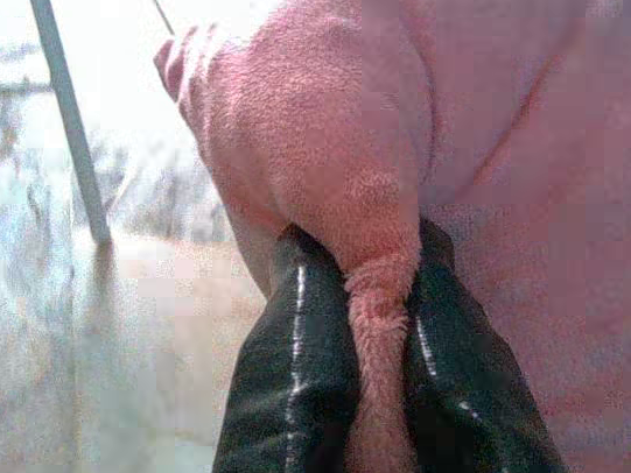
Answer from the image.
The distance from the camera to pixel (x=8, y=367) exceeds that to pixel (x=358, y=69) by 0.434 m.
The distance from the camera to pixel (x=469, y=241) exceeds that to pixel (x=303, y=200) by 0.022 m.
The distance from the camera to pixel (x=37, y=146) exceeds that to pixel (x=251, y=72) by 0.637 m.
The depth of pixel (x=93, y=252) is 0.589 m.
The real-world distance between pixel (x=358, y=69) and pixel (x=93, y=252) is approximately 0.581 m.
